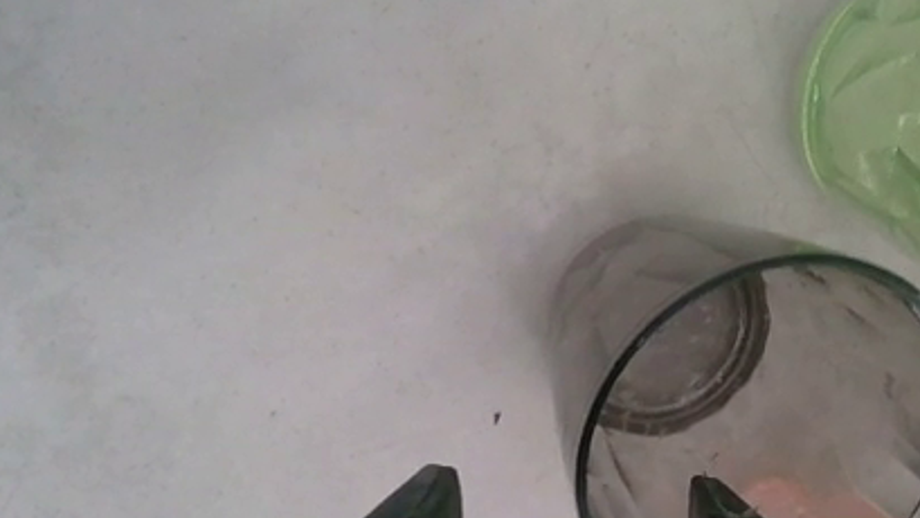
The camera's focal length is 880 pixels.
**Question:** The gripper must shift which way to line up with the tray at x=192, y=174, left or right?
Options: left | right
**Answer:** left

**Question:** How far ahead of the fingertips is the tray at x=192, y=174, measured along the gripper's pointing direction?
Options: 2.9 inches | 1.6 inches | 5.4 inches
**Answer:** 2.9 inches

